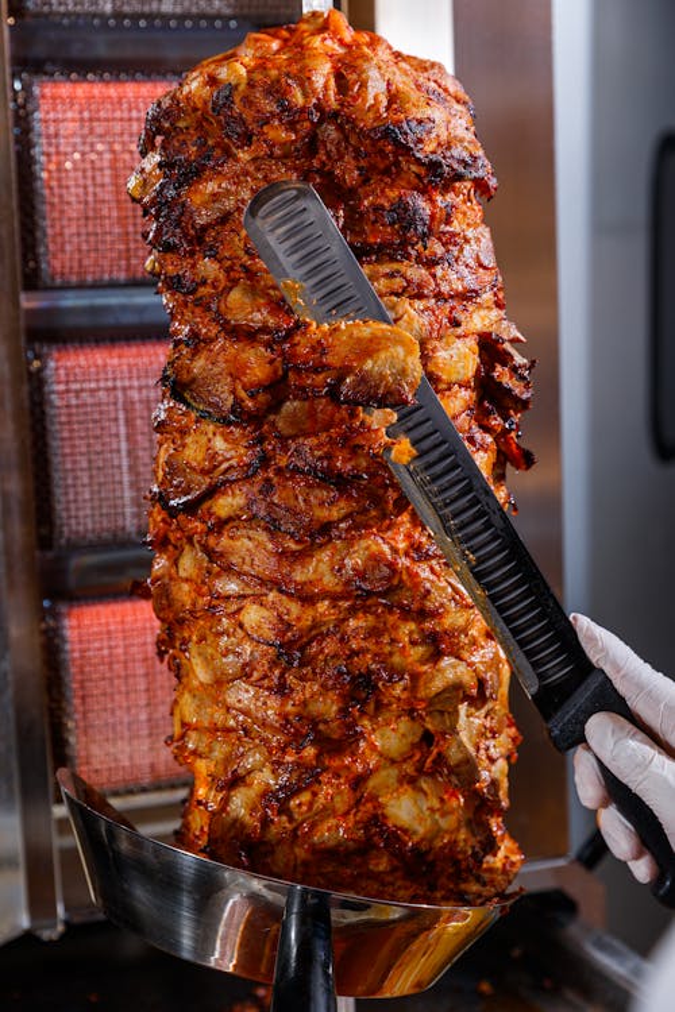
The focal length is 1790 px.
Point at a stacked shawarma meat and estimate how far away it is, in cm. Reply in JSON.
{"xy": [305, 478], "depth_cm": 86.4}
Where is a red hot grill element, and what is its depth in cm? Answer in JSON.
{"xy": [101, 439], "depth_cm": 119.2}
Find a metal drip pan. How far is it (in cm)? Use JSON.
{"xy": [255, 911], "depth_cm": 82.3}
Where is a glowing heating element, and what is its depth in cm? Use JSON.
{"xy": [89, 180], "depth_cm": 117.2}
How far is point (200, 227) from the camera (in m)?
0.87
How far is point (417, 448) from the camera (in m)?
0.82
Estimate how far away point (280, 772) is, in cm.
87.4
